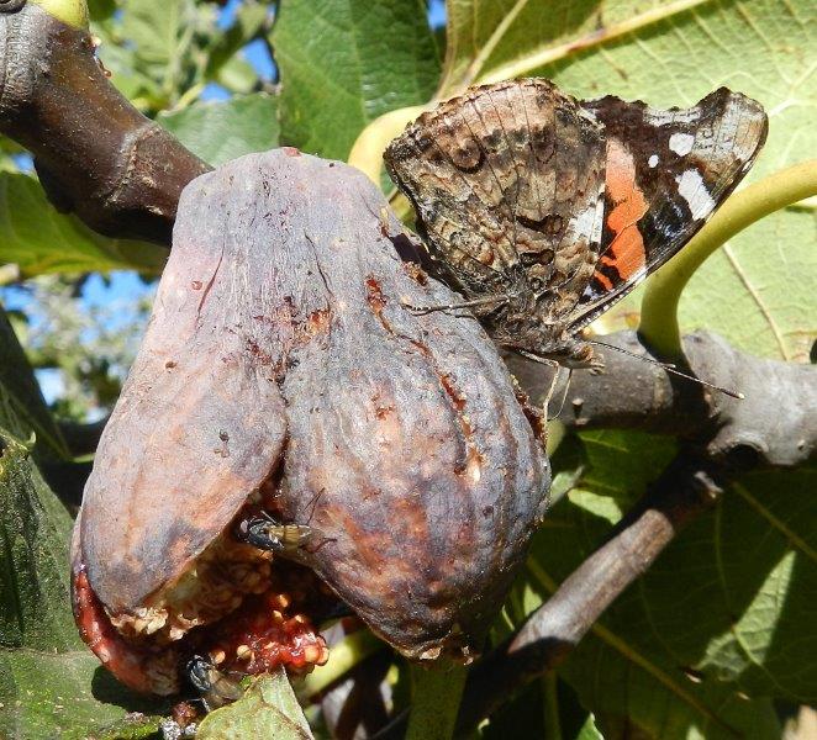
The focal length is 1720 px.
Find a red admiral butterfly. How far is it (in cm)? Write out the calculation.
Position in the image: (565, 197)
Opposite edges: (425, 234), (758, 149)
Size in pixels = √((758 - 425)² + (234 - 149)²) = 344 px
Real size ≈ 4.0 cm
Depth = focal length · real size / size in pixels = 1720 · 4.0 / 344 = 20.0 cm
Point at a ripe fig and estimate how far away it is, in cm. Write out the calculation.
Position in the image: (302, 442)
Opposite edges: (254, 671), (354, 172)
Size in pixels = √((354 - 254)² + (671 - 172)²) = 509 px
Real size ≈ 4.8 cm
Depth = focal length · real size / size in pixels = 1720 · 4.8 / 509 = 16.2 cm
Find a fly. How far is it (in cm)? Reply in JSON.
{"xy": [274, 534], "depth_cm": 15.9}
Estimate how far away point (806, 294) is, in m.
0.246
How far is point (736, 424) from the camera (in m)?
0.216
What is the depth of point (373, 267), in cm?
17.3
